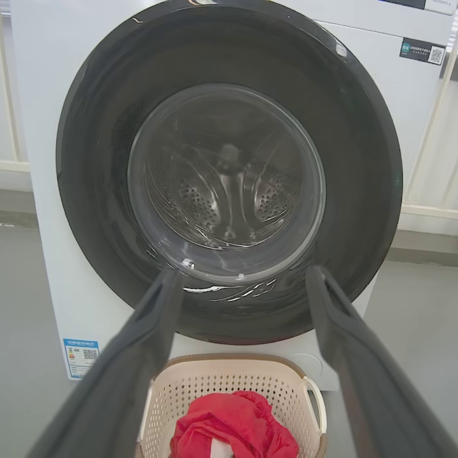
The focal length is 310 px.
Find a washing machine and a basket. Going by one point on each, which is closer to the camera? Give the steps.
Washing machine: at (225, 113), depth ~ 47.5 cm
Basket: at (196, 376), depth ~ 62.5 cm
Compare the depths: 47.5 < 62.5
Closer: washing machine
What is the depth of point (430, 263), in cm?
153.6
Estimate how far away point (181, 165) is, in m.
0.531
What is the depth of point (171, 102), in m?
0.455
